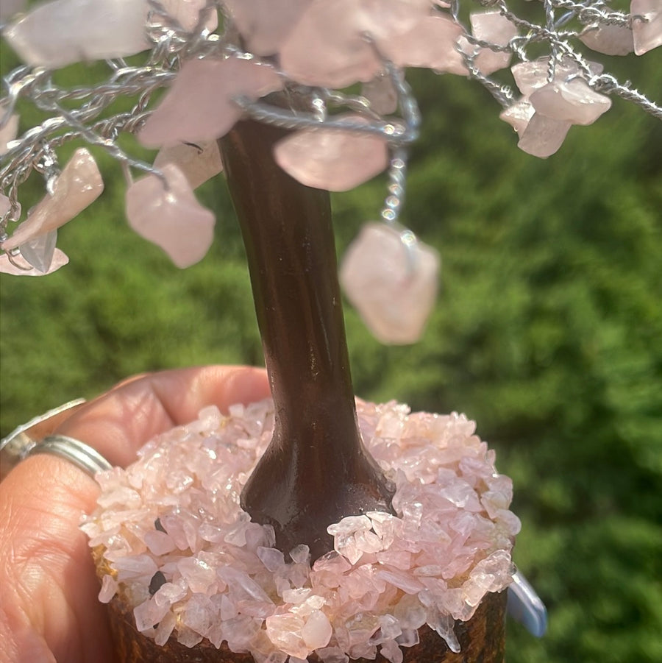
* **the silver ring near <72, 452> observed depth:** 28.1 centimetres
* **camera depth of the brown tree trunk near <299, 350>:** 21.6 centimetres
* **depth of the pink translucent gemstone near <206, 100>:** 15.9 centimetres
* **closest between the spot at pixel <312, 549> and the spot at pixel <31, 501>:** the spot at pixel <312, 549>
* **viewer distance to the spot at pixel <179, 388>:** 32.5 centimetres
* **depth reading for the spot at pixel <293, 305>:** 21.1 centimetres
* **point-to-point distance the spot at pixel <179, 388>–the pink translucent gemstone near <206, 100>:** 17.5 centimetres
